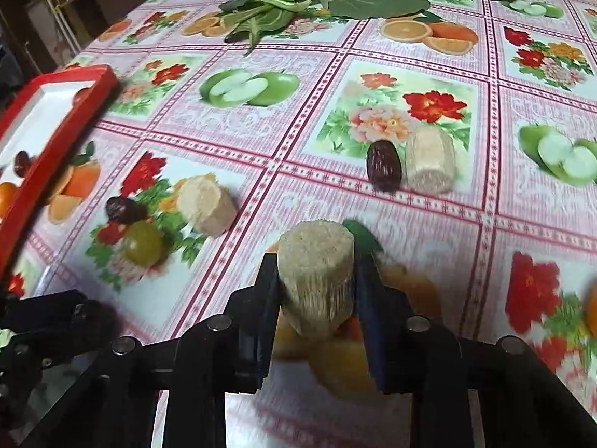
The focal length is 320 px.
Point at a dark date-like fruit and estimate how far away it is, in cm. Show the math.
Location: (382, 159)
Edges: (384, 139), (384, 191)
Size in pixels = 191 - 139 = 52 px
Actual size ≈ 2.6 cm
Depth = focal length · actual size / size in pixels = 320 · 2.6 / 52 = 16.0 cm
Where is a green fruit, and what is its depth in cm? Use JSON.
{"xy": [142, 243], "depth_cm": 14.4}
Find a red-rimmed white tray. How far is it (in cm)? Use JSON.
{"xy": [47, 121], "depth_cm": 27.7}
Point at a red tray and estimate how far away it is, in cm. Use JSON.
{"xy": [76, 121], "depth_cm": 22.7}
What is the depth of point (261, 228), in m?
0.161
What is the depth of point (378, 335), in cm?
7.6
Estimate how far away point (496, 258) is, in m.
0.131
